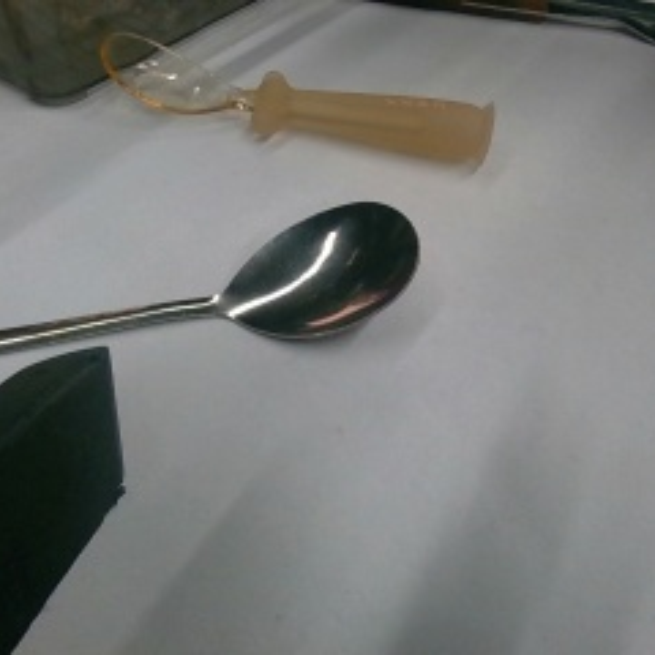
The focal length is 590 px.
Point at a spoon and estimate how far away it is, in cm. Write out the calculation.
Location: (429, 129)
Opposite edges: (105, 67), (488, 143)
Size in pixels = sqrt((488 - 105)**2 + (143 - 67)**2) = 390 px
True size ~ 13.1 cm
Depth = focal length * true size / size in pixels = 590 * 13.1 / 390 = 19.8 cm
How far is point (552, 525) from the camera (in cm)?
13.2
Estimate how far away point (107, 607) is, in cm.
11.0
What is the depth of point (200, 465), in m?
0.13
